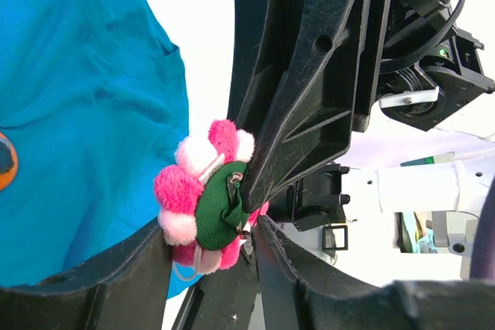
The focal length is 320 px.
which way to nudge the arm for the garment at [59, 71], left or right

Looks like left.

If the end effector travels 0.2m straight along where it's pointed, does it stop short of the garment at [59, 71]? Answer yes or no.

No.

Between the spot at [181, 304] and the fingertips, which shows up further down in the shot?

In the shot, the spot at [181, 304] appears further down.

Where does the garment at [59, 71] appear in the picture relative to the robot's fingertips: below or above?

The garment at [59, 71] appears above the robot's fingertips in the picture.

